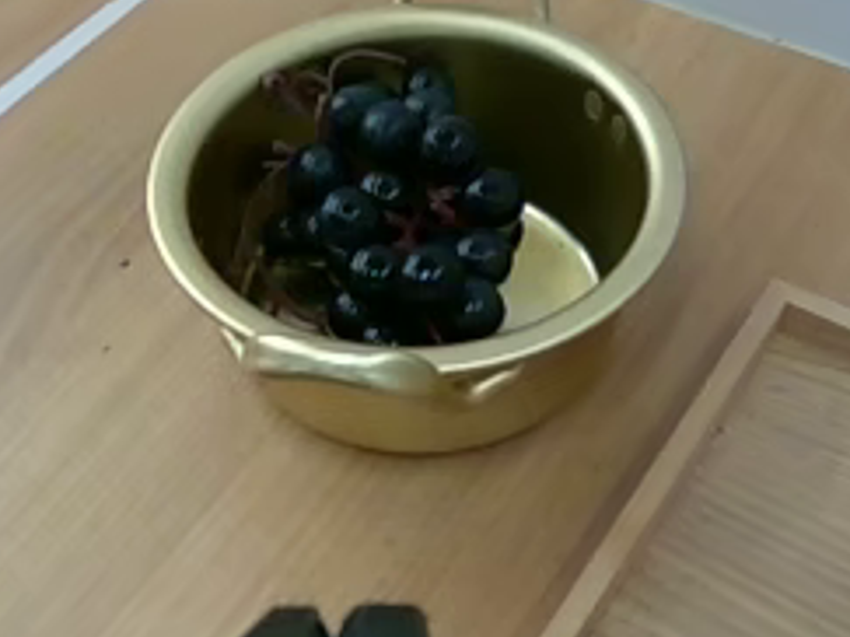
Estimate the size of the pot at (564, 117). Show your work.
Real size ~ 16.0 cm
Edges: (296, 29), (573, 398)
Size in pixels = sqrt((573 - 296)**2 + (398 - 29)**2) = 461 px
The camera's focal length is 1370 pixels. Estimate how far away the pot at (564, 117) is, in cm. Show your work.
Distance = focal length * real size / size in pixels = 1370 * 16.0 / 461 = 47.5 cm
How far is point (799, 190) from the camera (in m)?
0.516
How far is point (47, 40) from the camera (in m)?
0.584
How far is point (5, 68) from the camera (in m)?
0.572
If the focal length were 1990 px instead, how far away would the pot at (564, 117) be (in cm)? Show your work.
Distance = focal length * real size / size in pixels = 1990 * 16.0 / 461 = 69.1 cm
